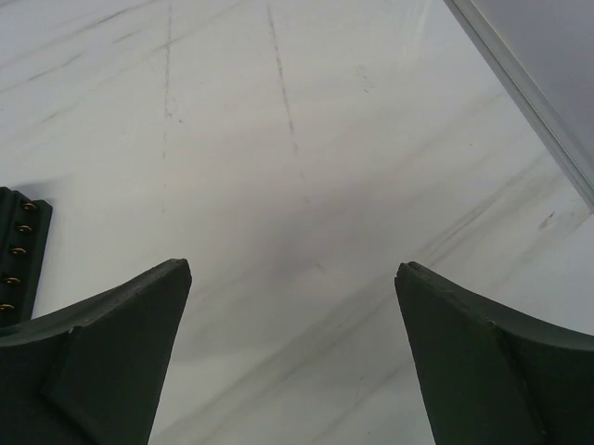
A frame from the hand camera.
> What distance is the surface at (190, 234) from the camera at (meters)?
Looks like 0.224 m.
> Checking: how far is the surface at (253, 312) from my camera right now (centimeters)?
Maybe 20.1 cm.
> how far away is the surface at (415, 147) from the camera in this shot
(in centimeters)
Looks like 25.8 cm.
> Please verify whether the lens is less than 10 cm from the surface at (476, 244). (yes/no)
No.
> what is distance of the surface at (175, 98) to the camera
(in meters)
About 0.281 m from the camera.
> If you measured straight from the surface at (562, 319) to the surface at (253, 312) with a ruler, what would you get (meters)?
About 0.170 m apart.
